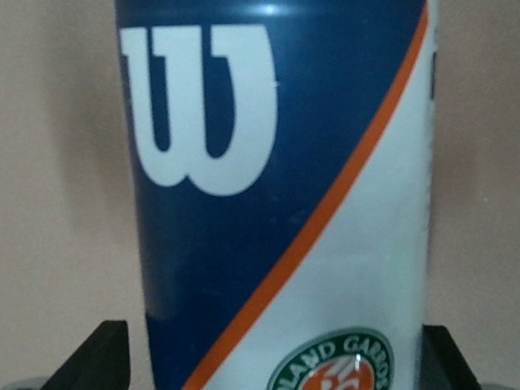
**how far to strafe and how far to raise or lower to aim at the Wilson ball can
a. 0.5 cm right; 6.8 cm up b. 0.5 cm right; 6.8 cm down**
a

